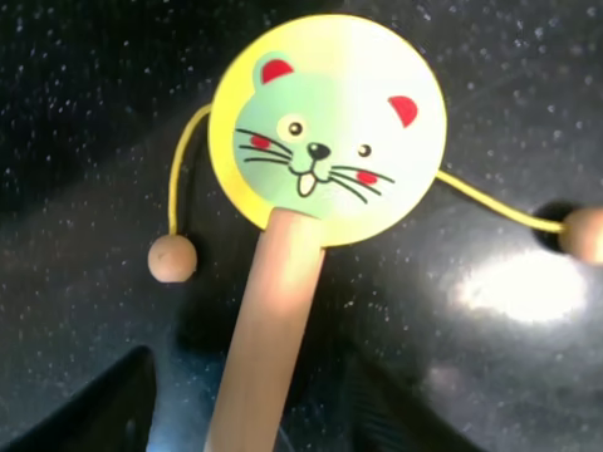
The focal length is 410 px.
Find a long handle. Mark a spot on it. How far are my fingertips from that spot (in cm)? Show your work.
Where the fingertips would meet: at (250, 356), depth ~ 9.9 cm
Long handle: at (264, 339), depth ~ 8.5 cm
Ahead = object depth - fingertip depth = 8.5 - 9.9 = -1.4 cm
Right of the fingertips ~ 0.3 cm
Down from the fingertips ~ -0.8 cm
Straight-line distance = sqrt(ahead**2 + right**2 + down**2) = sqrt((-1.4)**2 + 0.3**2 + (-0.8)**2) = 1.6 cm
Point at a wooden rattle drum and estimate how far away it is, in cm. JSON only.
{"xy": [324, 119], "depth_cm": 8.3}
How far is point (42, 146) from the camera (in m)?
0.109
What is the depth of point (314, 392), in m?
0.101
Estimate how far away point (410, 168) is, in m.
0.082
